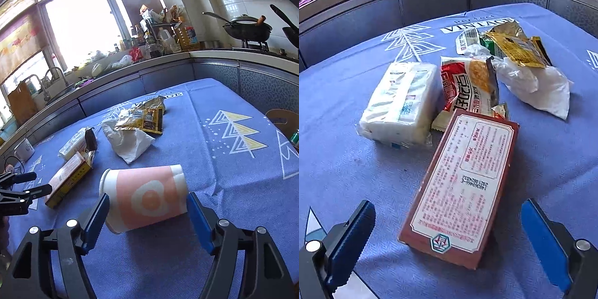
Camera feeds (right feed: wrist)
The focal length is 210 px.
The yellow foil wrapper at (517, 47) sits 23.0 cm from the camera.
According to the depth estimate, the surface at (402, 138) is 18.5 cm from the camera.
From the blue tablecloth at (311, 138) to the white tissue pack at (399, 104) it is 13.4 cm.
